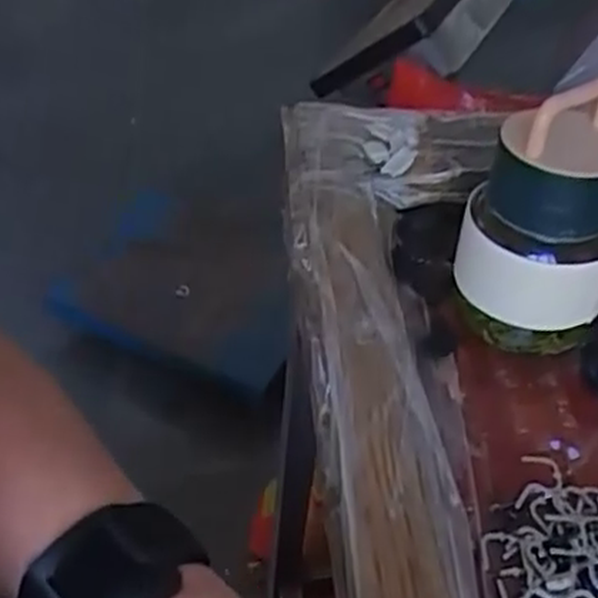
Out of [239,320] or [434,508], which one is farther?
[239,320]

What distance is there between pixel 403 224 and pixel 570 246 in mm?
136

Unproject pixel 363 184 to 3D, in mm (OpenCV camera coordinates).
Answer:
(40, -71, 505)

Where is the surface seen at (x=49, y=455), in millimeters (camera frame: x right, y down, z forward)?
(-78, 49, 257)

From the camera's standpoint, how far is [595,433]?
394mm

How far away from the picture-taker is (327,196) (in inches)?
19.54

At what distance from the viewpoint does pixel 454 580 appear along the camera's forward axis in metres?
0.32

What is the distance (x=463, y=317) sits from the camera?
0.43 metres

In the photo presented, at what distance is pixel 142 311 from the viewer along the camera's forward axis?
1.45m

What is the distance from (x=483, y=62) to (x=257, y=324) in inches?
25.03

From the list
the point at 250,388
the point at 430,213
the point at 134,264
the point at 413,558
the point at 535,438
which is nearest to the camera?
the point at 413,558

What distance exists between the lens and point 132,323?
144.6 cm

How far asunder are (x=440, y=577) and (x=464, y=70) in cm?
64.8

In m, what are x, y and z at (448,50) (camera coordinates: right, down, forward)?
(0.152, -0.252, 0.816)

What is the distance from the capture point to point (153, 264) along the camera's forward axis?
1.52 m

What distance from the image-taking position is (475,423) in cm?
39.4

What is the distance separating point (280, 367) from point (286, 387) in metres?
0.03

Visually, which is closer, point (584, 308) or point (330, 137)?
point (584, 308)

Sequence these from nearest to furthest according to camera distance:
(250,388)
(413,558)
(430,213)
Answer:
(413,558) < (430,213) < (250,388)

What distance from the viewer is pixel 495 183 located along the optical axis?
0.40 m

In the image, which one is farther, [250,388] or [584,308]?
[250,388]

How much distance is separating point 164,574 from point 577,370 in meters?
0.27

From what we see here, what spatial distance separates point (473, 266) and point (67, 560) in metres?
0.25
